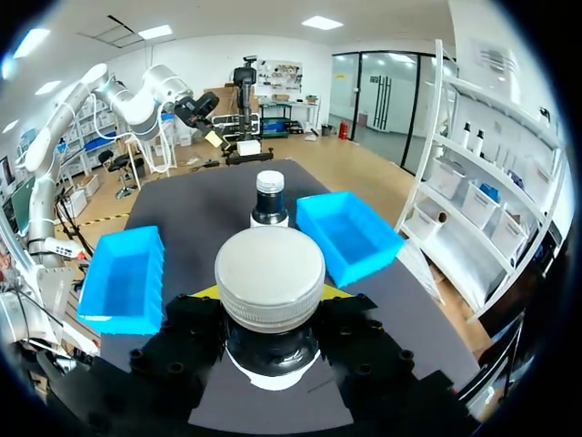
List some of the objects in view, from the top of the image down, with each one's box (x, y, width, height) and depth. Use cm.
- cardboard box: [205, 86, 54, 31], 325.0 cm
- cardboard box: [272, 94, 18, 8], 384.6 cm
- red fire extinguisher: [338, 120, 10, 19], 401.1 cm
- white storage bin: [179, 134, 13, 13], 341.5 cm
- blue plastic bin: [296, 191, 109, 97], 44.4 cm
- white storage bin: [406, 205, 38, 35], 121.9 cm

